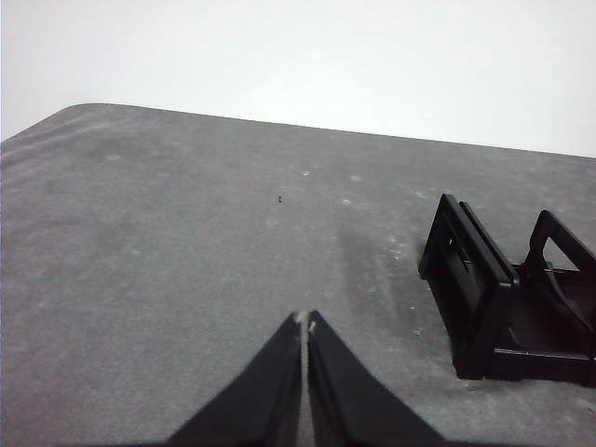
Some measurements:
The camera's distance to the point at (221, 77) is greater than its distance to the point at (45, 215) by 29 cm.
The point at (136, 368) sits 26 cm from the camera.
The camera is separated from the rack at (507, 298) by 25 cm.
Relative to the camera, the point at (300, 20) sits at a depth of 63 cm.
